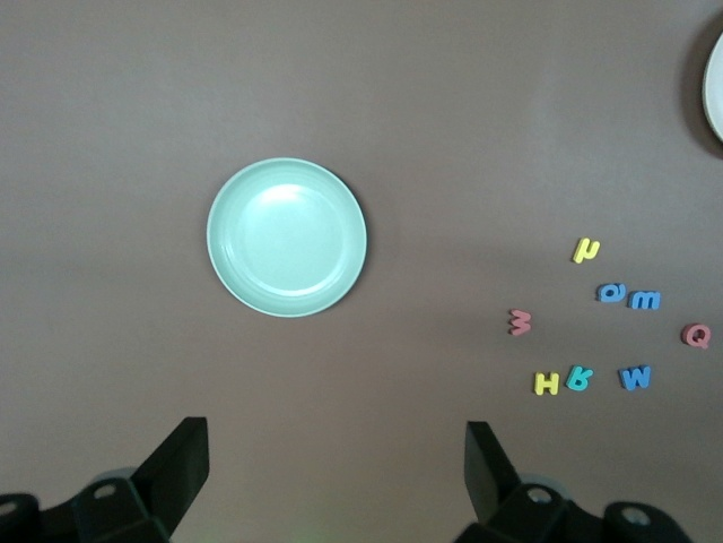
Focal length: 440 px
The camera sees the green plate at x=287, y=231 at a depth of 56.4 centimetres.
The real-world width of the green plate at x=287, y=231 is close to 19.9 centimetres.
